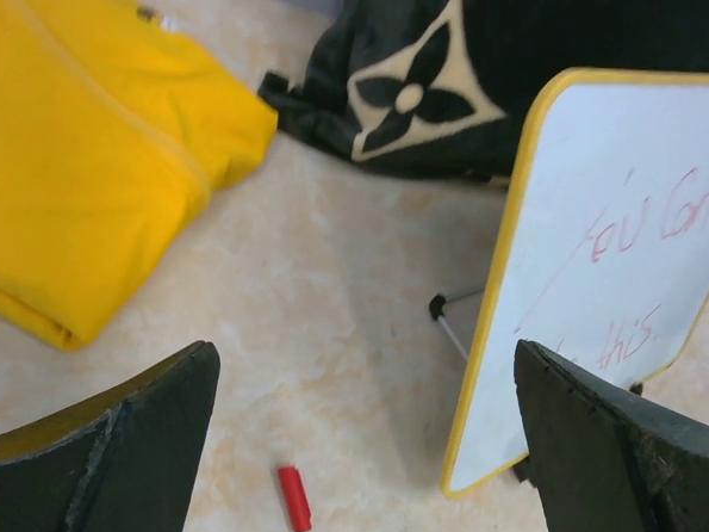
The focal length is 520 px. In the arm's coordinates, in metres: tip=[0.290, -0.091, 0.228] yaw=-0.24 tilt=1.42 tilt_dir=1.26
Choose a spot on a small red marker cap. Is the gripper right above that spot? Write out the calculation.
Small red marker cap: pixel (293, 499)
Spot straight below the gripper: (224, 482)
Offset right in the picture ≈ 0.043 m
Offset up in the picture ≈ -0.009 m
Picture right, in the arm's axes = (cos(yaw), sin(yaw)) = (cos(-0.24), sin(-0.24)) = (0.971, -0.238)
Picture up, in the arm's axes = (-sin(yaw), cos(yaw)) = (0.238, 0.971)
Move = offset right * picture right + offset up * picture up = 0.043 * (0.971, -0.238) + (-0.009) * (0.238, 0.971) = (0.040, -0.019) m
Target = tip + move = (0.290, -0.091) + (0.040, -0.019) = (0.330, -0.110) m
Distance to move = sqrt(0.040^2 + (-0.019)^2) = 0.044 m
Lined up (within 0.02 m)? 0.044 >= 0.02, so no
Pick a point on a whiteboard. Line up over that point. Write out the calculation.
Whiteboard: pixel (638, 143)
Spot straight below the gripper: (224, 482)
Offset right in the picture ≈ 0.167 m
Offset up in the picture ≈ 0.155 m
Picture right, in the arm's axes = (cos(yaw), sin(yaw)) = (cos(-0.24), sin(-0.24)) = (0.971, -0.238)
Picture up, in the arm's axes = (-sin(yaw), cos(yaw)) = (0.238, 0.971)
Move = offset right * picture right + offset up * picture up = 0.167 * (0.971, -0.238) + 0.155 * (0.238, 0.971) = (0.199, 0.111) m
Target = tip + move = (0.290, -0.091) + (0.199, 0.111) = (0.489, 0.020) m
Distance to move = sqrt(0.199^2 + 0.111^2) = 0.228 m
Lined up already (within 0.02 m)? 0.228 >= 0.02, so no
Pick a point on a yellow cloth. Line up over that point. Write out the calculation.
Yellow cloth: pixel (6, 143)
Spot straight below the gripper: (224, 482)
Offset right in the picture ≈ -0.166 m
Offset up in the picture ≈ 0.174 m
Picture right, in the arm's axes = (cos(yaw), sin(yaw)) = (cos(-0.24), sin(-0.24)) = (0.971, -0.238)
Picture up, in the arm's axes = (-sin(yaw), cos(yaw)) = (0.238, 0.971)
Move = offset right * picture right + offset up * picture up = -0.166 * (0.971, -0.238) + 0.174 * (0.238, 0.971) = (-0.120, 0.208) m
Target = tip + move = (0.290, -0.091) + (-0.120, 0.208) = (0.170, 0.117) m
Distance to move = sqrt((-0.120)^2 + 0.208^2) = 0.240 m
Lined up already (within 0.02 m)? 0.240 >= 0.02, so no
